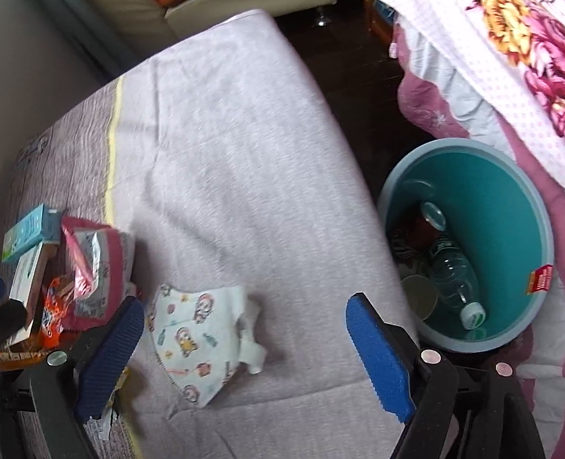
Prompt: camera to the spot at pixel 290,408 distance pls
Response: The depth is 19.4 centimetres.

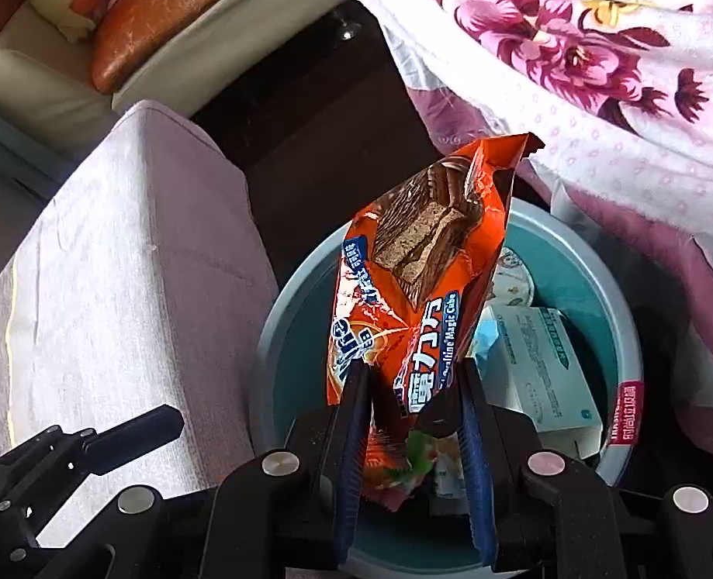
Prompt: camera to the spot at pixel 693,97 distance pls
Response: The depth is 13.4 centimetres.

